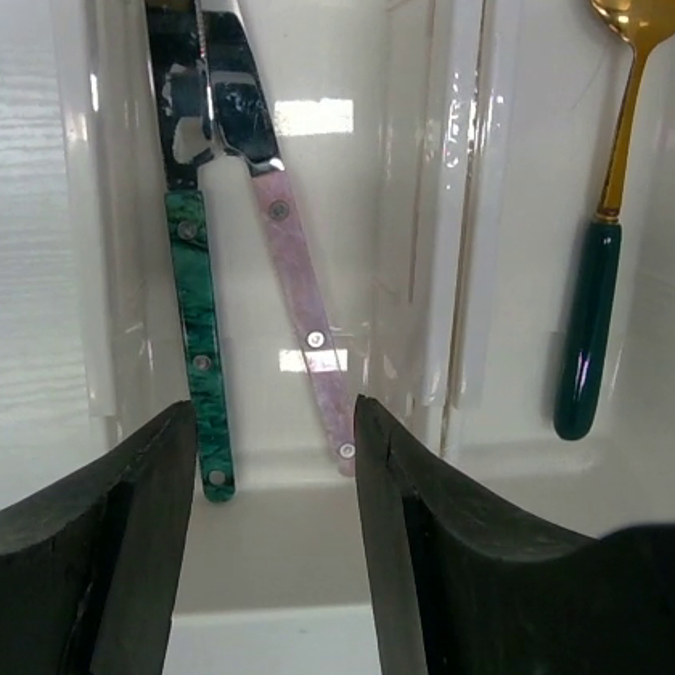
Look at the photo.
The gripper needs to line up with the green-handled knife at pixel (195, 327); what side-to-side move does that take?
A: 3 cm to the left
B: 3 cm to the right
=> A: 3 cm to the left
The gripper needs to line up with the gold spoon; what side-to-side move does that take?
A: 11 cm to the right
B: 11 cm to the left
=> A: 11 cm to the right
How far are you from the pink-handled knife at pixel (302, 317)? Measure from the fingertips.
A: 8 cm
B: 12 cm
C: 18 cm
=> A: 8 cm
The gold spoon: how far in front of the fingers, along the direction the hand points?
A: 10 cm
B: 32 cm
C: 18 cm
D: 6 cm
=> A: 10 cm
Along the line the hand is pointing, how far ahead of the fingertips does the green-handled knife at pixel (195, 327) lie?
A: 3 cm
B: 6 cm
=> B: 6 cm
